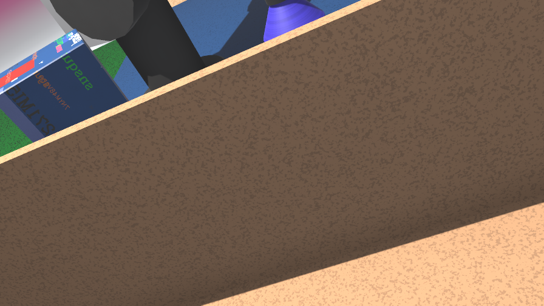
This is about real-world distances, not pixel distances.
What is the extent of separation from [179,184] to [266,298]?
4.34 inches

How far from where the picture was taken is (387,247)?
0.994 ft

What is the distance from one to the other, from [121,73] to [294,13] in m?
0.593

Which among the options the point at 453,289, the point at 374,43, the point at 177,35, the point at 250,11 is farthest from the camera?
the point at 250,11

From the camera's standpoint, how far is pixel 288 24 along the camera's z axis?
1.297 feet

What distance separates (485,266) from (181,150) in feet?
0.644

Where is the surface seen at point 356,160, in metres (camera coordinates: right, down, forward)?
(0.051, 0.005, 0.262)

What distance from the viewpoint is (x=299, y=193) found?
0.277 metres

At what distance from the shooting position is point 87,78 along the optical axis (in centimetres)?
31.2

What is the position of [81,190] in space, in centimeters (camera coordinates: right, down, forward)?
(-11.8, 2.3, 26.9)

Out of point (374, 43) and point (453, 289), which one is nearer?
point (374, 43)

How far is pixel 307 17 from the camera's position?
39.6 centimetres

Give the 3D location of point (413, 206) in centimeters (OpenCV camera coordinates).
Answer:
(9.4, 3.5, 28.7)

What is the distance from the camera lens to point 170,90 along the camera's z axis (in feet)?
0.754

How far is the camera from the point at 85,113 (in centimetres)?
32.0

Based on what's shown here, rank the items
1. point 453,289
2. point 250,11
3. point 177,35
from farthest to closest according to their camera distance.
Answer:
point 250,11 > point 177,35 > point 453,289

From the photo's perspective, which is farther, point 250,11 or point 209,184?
point 250,11

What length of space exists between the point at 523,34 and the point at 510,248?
5.08 inches

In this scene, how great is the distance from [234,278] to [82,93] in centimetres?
17.6

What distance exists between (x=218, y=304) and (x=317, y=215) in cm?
10.8

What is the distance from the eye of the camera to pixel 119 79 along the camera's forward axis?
859 millimetres

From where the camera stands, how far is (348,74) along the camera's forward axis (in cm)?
22.7
